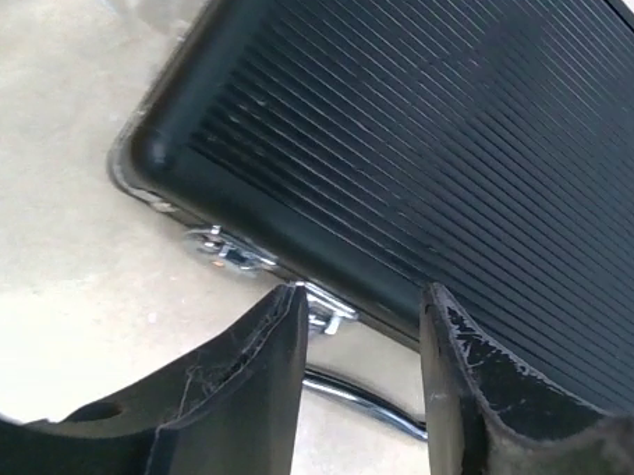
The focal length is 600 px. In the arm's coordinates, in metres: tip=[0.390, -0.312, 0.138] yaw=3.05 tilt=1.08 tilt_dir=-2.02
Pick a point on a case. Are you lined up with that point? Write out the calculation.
Case: at (422, 114)
Going straight down, the gripper lands at: (214, 290)
Gap right in the image ≈ 0.059 m
Gap up in the image ≈ 0.069 m
Image right, in the arm's axes = (cos(yaw), sin(yaw)) = (cos(3.05), sin(3.05)) = (-0.996, 0.091)
Image up, in the arm's axes = (-sin(yaw), cos(yaw)) = (-0.091, -0.996)
Move = gap right × image right + gap up × image up = 0.059 × (-0.996, 0.091) + 0.069 × (-0.091, -0.996) = (-0.065, -0.063) m
New position = tip + move = (0.390, -0.312) + (-0.065, -0.063) = (0.325, -0.375) m
Distance to move = √((-0.065)² + (-0.063)²) = 0.091 m
Lined up (within 0.02 m)? 0.091 ≥ 0.02, so no
